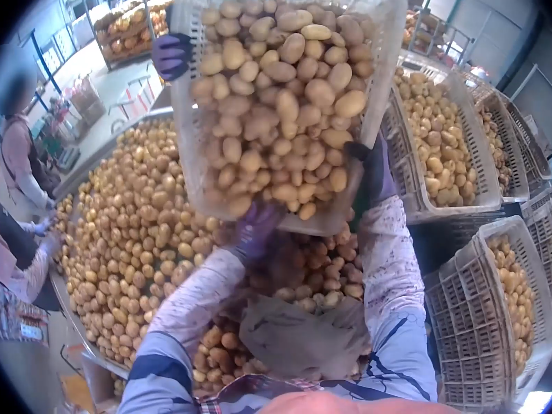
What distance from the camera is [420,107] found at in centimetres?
44.3

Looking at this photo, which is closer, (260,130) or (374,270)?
(374,270)

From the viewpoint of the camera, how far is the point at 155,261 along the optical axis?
0.559 meters

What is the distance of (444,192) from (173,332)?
0.655 metres

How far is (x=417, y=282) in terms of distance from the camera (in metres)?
0.281

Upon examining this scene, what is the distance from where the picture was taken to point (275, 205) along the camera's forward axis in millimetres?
476

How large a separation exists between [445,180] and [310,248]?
1.353ft

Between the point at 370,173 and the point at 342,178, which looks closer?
the point at 370,173

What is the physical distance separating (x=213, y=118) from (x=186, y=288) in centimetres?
32.8

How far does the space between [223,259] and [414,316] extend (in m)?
0.351

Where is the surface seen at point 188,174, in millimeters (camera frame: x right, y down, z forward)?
(-187, -70, 425)

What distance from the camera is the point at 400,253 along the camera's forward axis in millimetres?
305

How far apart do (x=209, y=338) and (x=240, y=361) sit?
95 millimetres

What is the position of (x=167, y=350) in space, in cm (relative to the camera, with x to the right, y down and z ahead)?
(-14.6, 18.8, 20.5)

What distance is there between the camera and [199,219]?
1.831 feet

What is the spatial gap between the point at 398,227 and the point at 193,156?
16.62 inches

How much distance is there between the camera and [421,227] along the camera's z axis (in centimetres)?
52.5

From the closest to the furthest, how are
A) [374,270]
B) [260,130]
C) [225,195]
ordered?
[374,270], [260,130], [225,195]

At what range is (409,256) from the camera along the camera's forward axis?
11.86 inches

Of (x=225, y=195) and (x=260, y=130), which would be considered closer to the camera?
(x=260, y=130)

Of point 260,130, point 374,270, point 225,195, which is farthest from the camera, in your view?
point 225,195

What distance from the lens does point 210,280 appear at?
354 millimetres

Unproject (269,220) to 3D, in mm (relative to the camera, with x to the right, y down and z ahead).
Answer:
(-14, 29, 465)
